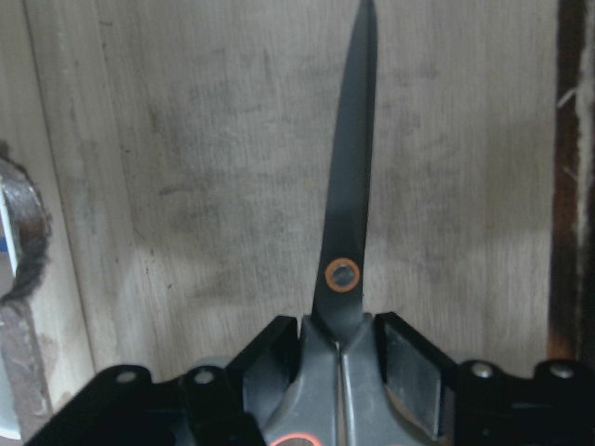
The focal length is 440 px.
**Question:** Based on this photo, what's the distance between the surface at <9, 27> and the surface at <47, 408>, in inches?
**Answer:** 4.5 inches

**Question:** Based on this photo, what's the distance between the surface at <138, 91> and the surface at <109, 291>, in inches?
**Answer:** 3.2 inches

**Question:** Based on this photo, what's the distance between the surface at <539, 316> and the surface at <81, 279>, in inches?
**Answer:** 7.9 inches

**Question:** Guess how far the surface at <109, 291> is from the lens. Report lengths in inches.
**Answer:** 6.1 inches

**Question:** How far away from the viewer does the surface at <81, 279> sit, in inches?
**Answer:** 5.9 inches

